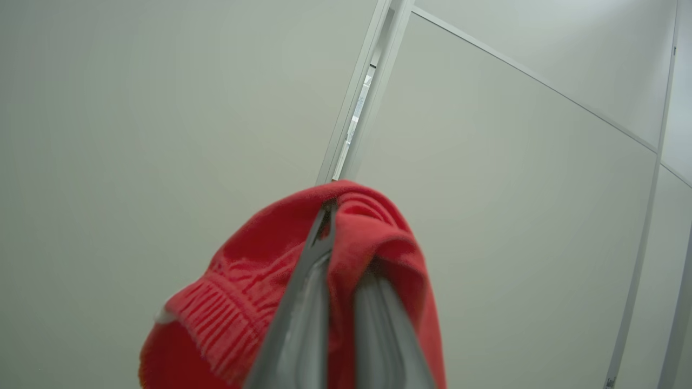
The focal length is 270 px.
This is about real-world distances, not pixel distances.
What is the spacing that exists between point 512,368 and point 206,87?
3.369 ft

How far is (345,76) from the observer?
573 mm

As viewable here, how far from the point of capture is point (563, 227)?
0.75 metres

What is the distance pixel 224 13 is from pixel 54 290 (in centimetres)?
58.3

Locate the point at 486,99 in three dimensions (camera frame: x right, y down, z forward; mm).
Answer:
(362, -241, 663)

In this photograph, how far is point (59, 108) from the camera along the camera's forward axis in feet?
1.39

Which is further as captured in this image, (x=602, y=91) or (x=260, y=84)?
(x=602, y=91)

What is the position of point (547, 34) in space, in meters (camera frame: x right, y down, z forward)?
(0.571, -0.447, 0.709)

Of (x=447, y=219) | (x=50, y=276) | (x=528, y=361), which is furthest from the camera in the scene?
(x=528, y=361)

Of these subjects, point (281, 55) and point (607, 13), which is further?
point (607, 13)

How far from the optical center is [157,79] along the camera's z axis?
46.8 cm

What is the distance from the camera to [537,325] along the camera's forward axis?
73.4 centimetres

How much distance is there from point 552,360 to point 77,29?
54.16 inches

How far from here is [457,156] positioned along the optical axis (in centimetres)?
64.4

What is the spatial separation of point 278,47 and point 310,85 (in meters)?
0.10

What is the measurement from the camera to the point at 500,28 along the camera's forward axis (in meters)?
0.66

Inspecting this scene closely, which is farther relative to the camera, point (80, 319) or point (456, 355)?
point (456, 355)

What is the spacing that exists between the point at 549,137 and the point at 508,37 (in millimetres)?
295

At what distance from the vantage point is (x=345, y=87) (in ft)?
1.88

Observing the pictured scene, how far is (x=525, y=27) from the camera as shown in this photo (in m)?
0.69

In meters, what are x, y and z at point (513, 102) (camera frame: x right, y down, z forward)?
(0.448, -0.242, 0.686)

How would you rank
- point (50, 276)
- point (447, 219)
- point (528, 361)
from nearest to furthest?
point (50, 276) < point (447, 219) < point (528, 361)

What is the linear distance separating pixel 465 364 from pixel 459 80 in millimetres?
721
